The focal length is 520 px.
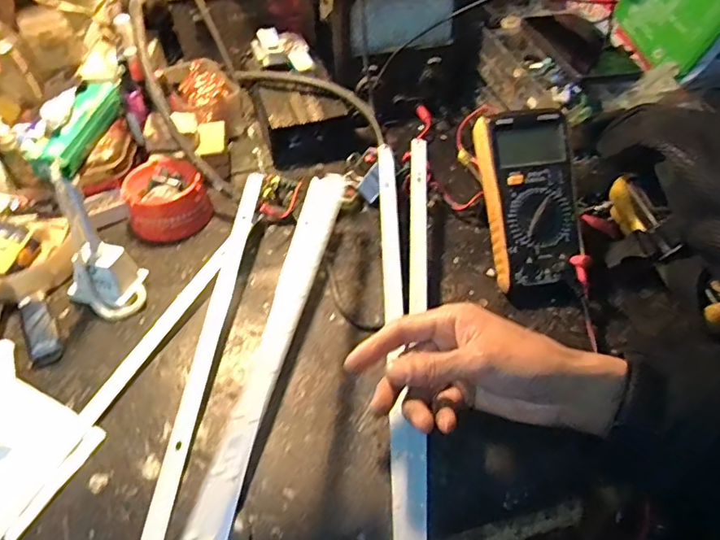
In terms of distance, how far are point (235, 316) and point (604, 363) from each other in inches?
11.98

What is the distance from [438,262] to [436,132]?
243 mm

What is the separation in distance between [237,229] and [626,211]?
1.315 ft

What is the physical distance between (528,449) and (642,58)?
45.0 centimetres

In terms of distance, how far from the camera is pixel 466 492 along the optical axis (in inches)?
15.13

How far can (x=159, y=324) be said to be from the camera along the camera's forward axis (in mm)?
474

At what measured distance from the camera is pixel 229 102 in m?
0.652

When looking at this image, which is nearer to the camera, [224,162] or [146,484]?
[146,484]

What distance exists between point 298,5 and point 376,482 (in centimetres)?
63.5

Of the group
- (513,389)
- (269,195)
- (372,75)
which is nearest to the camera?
(513,389)

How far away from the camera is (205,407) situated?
41.0 cm

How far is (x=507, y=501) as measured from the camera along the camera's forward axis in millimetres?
381

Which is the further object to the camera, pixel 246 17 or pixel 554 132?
pixel 246 17

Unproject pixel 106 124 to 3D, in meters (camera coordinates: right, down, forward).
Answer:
(-0.285, -0.163, 0.590)

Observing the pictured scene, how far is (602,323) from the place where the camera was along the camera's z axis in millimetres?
479

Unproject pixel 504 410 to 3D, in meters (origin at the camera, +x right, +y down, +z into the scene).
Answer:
(0.104, 0.102, 0.380)

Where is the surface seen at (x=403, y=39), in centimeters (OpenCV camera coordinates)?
(5.3, -28.5, 64.8)

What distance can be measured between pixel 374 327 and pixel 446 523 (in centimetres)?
16.9

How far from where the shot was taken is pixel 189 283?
0.499 metres

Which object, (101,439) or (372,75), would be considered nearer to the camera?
(101,439)

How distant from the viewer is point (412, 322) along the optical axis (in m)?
0.387

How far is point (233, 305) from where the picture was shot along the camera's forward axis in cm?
47.6

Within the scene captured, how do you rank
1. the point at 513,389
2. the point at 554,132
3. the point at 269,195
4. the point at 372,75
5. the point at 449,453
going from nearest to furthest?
the point at 513,389 → the point at 449,453 → the point at 554,132 → the point at 269,195 → the point at 372,75
